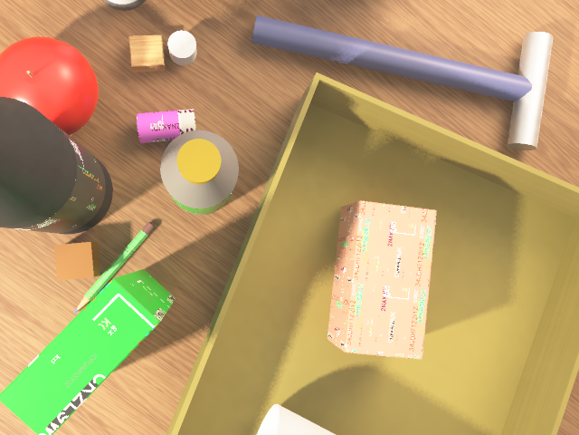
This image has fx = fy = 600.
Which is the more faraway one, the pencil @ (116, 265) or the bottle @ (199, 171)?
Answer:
The pencil
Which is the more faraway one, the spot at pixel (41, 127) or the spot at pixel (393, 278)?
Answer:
The spot at pixel (393, 278)
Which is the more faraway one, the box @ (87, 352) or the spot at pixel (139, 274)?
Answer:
The spot at pixel (139, 274)
